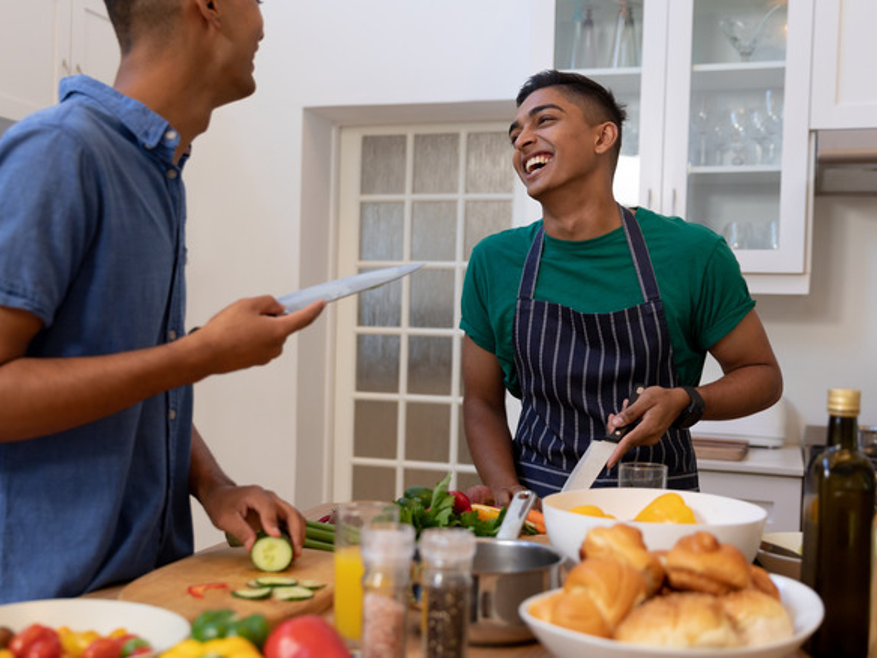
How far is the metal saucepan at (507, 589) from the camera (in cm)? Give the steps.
Opposite edges: (514, 540), (514, 645)
Actual span ~ 10.5 cm
Span in pixels = 645 - 540 = 105 px
Focal length ~ 1060 px
Depth = focal length * actual span / span in pixels = 1060 * 10.5 / 105 = 106.0 cm
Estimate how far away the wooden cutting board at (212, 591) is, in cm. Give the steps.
Opposite edges: (121, 591), (333, 595)
Actual span ~ 25.0 cm
Span in pixels = sqrt((333 - 121)**2 + (595 - 591)**2) = 212 px
Depth = focal length * actual span / span in pixels = 1060 * 25.0 / 212 = 125.0 cm
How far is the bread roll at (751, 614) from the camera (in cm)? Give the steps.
Opposite edges: (718, 598), (791, 636)
Actual span ~ 7.3 cm
Span in pixels = sqrt((791 - 718)**2 + (636 - 598)**2) = 82 px
Depth = focal length * actual span / span in pixels = 1060 * 7.3 / 82 = 94.4 cm
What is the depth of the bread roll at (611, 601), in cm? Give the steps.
Opposite edges: (582, 560), (629, 612)
Actual span ~ 6.2 cm
Span in pixels = sqrt((629 - 582)**2 + (612 - 560)**2) = 70 px
Depth = focal length * actual span / span in pixels = 1060 * 6.2 / 70 = 93.9 cm
